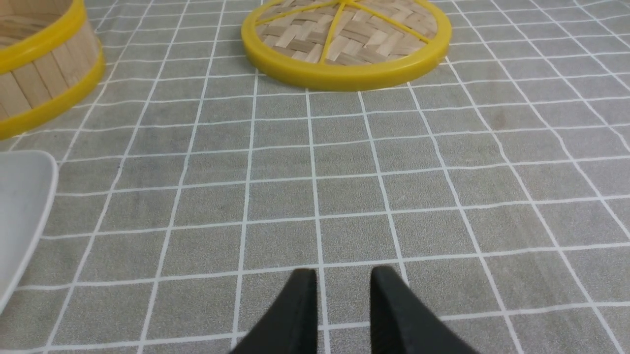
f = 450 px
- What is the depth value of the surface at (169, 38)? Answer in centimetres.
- 50.1 centimetres
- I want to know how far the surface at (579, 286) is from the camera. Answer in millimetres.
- 250 millimetres
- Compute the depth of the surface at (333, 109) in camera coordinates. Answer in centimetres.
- 38.8 centimetres
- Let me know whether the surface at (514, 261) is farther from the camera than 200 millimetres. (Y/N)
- Y
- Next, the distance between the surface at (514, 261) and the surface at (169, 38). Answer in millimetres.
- 426 millimetres
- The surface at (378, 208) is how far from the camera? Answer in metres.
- 0.300 metres
